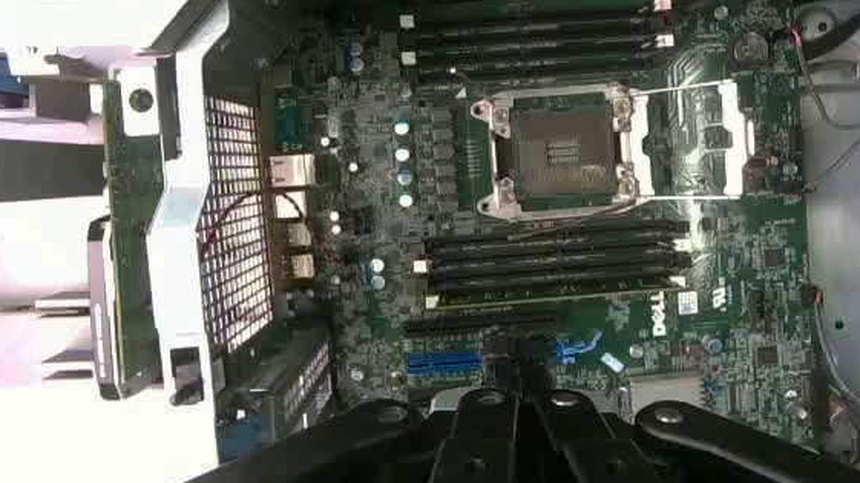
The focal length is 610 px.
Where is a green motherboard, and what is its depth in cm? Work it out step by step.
Position in the image: (569, 167)
Edges: (319, 237), (803, 212)
Size in the image = √((803 − 319)² + (237 − 212)²) = 485 px
Actual size ≈ 28.6 cm
Depth = focal length × actual size ÷ size in the image = 610 × 28.6 ÷ 485 = 36.0 cm
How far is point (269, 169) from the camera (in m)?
0.321
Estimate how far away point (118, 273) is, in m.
0.287
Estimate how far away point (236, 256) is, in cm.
27.5
